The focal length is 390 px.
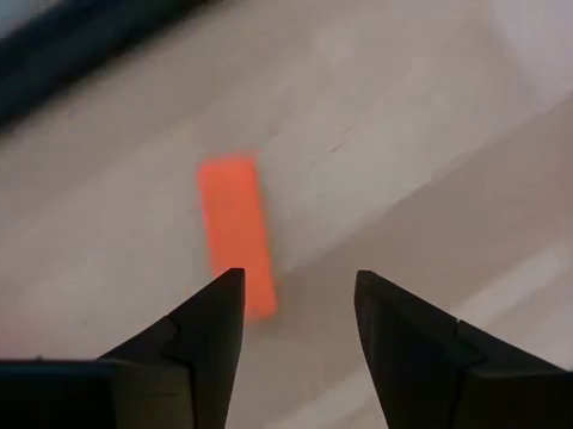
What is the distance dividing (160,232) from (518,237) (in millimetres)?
139

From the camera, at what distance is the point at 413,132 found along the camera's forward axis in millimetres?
153

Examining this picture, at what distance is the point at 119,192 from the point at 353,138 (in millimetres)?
91

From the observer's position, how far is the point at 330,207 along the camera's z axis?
149 millimetres

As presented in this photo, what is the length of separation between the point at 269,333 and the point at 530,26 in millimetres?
158

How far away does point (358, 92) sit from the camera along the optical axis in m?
0.151

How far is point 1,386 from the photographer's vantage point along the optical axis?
0.110 ft

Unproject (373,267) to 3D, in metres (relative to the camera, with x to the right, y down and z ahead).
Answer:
(0.033, 0.020, 0.151)

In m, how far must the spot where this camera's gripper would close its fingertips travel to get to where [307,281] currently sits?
0.039

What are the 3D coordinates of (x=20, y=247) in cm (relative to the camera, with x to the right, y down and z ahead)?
(-9.9, 1.2, 13.7)

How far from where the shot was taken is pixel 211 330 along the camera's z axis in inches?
2.65

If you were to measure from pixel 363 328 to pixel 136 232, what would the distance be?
0.295ft

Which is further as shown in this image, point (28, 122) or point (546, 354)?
point (546, 354)

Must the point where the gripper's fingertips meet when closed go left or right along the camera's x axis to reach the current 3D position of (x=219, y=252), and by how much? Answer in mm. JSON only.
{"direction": "left", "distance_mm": 28}

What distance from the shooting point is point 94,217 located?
0.140 meters

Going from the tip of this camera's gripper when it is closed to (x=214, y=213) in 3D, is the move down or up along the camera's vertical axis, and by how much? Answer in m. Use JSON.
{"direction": "up", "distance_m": 0.020}

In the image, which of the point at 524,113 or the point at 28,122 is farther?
the point at 524,113

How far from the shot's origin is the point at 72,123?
13.9 cm

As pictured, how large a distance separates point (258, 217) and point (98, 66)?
82 mm

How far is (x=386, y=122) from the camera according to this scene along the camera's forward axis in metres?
0.152

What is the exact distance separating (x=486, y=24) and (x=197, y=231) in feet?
0.455

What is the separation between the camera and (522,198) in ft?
0.515

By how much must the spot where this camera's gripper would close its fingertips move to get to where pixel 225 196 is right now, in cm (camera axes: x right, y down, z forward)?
(-2.6, -2.7, 3.2)

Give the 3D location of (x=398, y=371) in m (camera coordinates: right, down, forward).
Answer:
(0.022, 0.032, 0.079)
